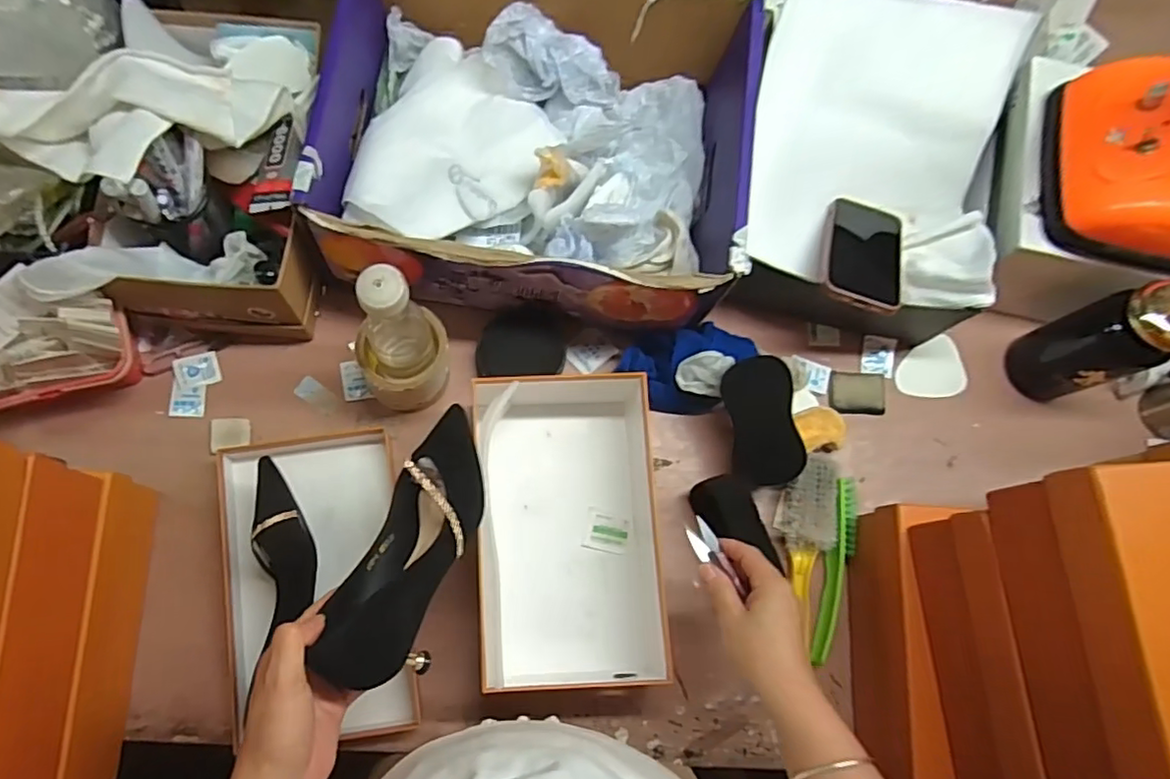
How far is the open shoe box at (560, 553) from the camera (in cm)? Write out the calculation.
Opposite edges: (564, 377), (577, 689)
Actual span across the line of sight ≈ 31.1 cm
Apparent span = √((577 - 564)² + (689 - 377)²) = 312 px
Focal length ≈ 610 px
Depth = focal length · actual span / apparent span = 610 · 31.1 / 312 = 60.8 cm
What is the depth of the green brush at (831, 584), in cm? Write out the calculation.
Opposite edges: (851, 478), (817, 668)
Actual span across the line of sight ≈ 19.7 cm
Apparent span = √((851 - 817)² + (668 - 478)²) = 193 px
Depth = focal length · actual span / apparent span = 610 · 19.7 / 193 = 62.3 cm
